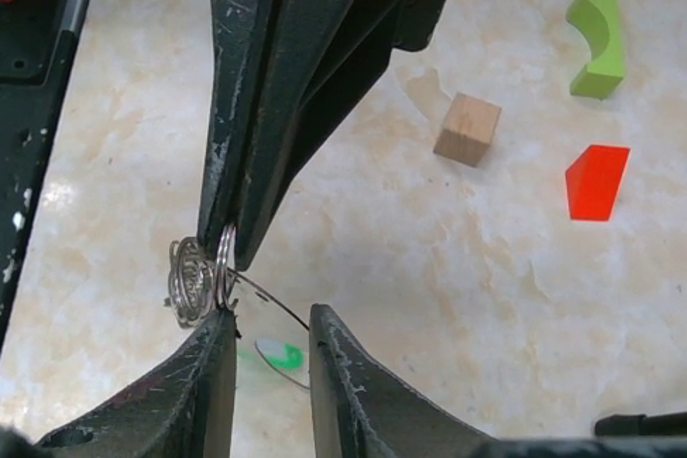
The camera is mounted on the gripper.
Which side of the fingers is the pale wooden cube on, and how far over (millimetres)? No need to be exact. Digits only. Count right as positive.
Answer:
115
What is the distance between the camera and the red wedge block (millimetres)? No need to be exact. Digits only.
Answer:
376
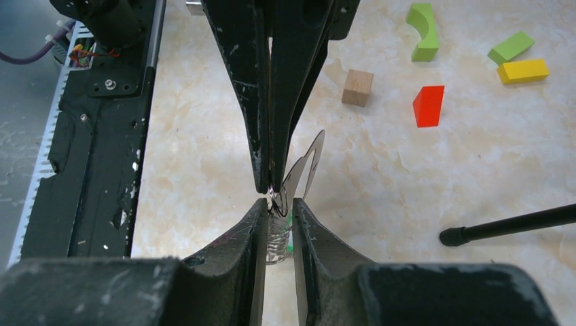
Which side of the fingers is the red wedge block on, and how far over (millimetres)? No need to be exact. Digits only. Positive means right.
Answer:
170
What is the distance between the camera and the red wedge block (millimetres)? No need to be exact. Digits only.
Answer:
340
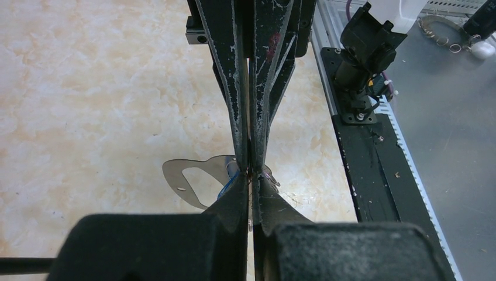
Which side of the fingers is the black base rail seen at (374, 170) on, and how far over (millimetres)? No need to be exact. Digits only. Use signs: + is right.
Answer:
204
What is the distance between the camera and the black base rail seen at (374, 170) (millimetres)? No need to be exact. Digits only.
Answer:
419
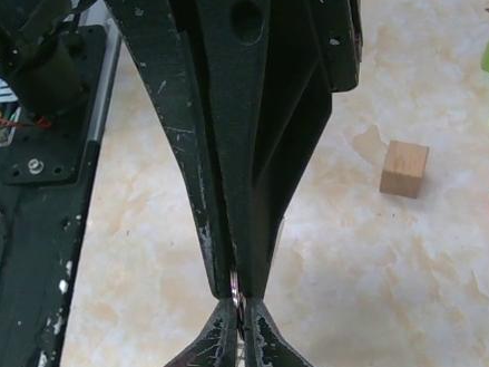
Which side of the fingers is the wooden cube on, and how far over (millimetres)? No need to be exact. Digits only. Positive means right.
Answer:
115
What is the distance between the camera and the wooden cube (millimetres)? No need to be exact. Digits only.
Answer:
360
